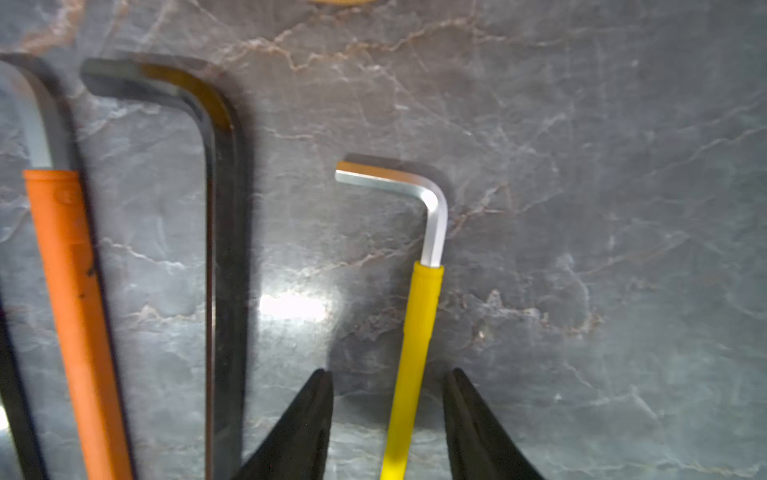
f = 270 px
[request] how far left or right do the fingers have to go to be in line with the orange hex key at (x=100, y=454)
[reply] 108mm left.
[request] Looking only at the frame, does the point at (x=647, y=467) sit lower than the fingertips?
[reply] Yes.
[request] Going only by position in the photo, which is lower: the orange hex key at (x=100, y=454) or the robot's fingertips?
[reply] The orange hex key at (x=100, y=454).
